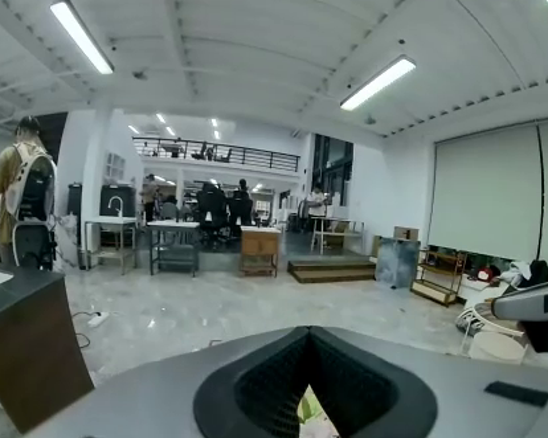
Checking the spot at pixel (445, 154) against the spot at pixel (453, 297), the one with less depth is the spot at pixel (453, 297).
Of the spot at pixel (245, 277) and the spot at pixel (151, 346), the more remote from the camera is the spot at pixel (245, 277).
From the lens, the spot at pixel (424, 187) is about 2.85 m away.
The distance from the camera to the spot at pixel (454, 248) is 2.37 m.
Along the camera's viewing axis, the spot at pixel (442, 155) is 2.63 m out.
